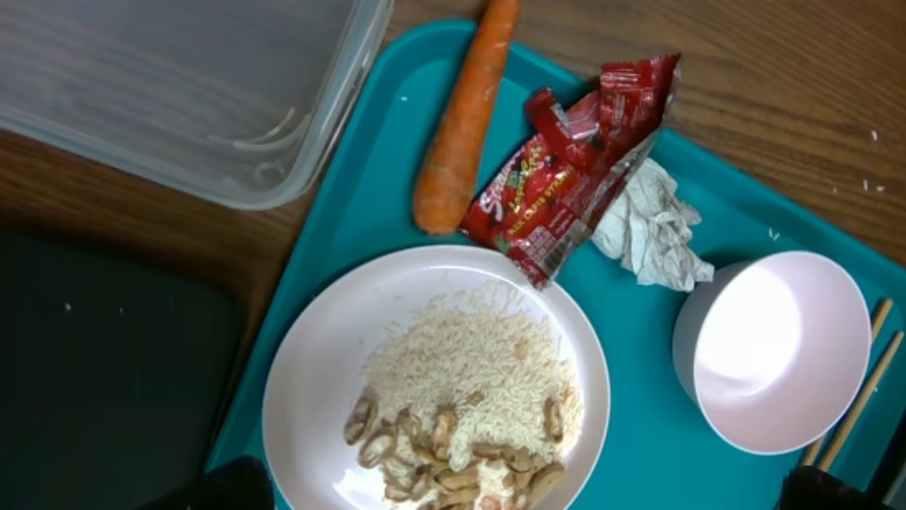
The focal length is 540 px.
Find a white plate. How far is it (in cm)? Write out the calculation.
Location: (331, 491)
Endpoints: (263, 409), (609, 409)
Apparent size = 609 - 263 = 346 px
Actual size ≈ 18.7 cm
Distance from the camera = focal length * actual size / apparent size = 540 * 18.7 / 346 = 29.2 cm
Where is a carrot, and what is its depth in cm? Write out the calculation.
Location: (444, 181)
Endpoints: (445, 109), (488, 120)
Apparent size = sqrt((488 - 445)^2 + (120 - 109)^2) = 44 px
Actual size ≈ 2.1 cm
Distance from the camera = focal length * actual size / apparent size = 540 * 2.1 / 44 = 25.8 cm
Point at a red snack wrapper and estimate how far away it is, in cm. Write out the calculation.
Location: (535, 214)
Endpoints: (500, 250), (634, 63)
Apparent size = sqrt((634 - 500)^2 + (250 - 63)^2) = 230 px
Actual size ≈ 11.1 cm
Distance from the camera = focal length * actual size / apparent size = 540 * 11.1 / 230 = 26.1 cm
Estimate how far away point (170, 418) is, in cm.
26.7
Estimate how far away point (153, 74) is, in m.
0.249
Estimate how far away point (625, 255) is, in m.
0.292
